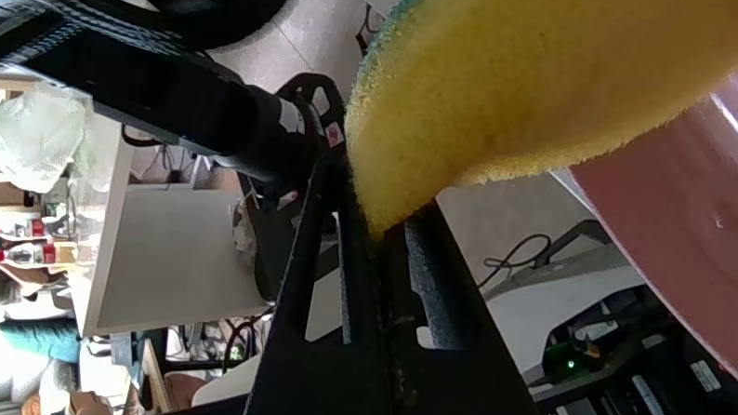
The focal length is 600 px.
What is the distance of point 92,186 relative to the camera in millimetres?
1490

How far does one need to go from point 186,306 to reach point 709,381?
1.420 meters

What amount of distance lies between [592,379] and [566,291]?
16.6 cm

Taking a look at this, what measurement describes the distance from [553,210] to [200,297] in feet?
3.729

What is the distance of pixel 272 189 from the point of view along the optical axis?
24.40 inches

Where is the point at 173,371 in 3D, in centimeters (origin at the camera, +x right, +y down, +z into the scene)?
(-70.3, 58.5, 209.9)

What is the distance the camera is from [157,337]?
1.930 meters

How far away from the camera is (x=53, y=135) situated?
1.476m

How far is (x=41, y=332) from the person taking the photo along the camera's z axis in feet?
10.711

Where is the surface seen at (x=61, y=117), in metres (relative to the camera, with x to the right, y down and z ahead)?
(-0.794, -0.232, 1.467)

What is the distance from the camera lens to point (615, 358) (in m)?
1.035

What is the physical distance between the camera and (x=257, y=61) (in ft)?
8.293

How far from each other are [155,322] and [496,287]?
1.035 m

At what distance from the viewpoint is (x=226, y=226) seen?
231.1 cm

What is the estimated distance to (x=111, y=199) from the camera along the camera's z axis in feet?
4.522

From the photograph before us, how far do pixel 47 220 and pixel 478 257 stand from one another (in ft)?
4.194

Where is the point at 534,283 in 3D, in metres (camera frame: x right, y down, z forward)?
(0.306, 0.140, 1.164)
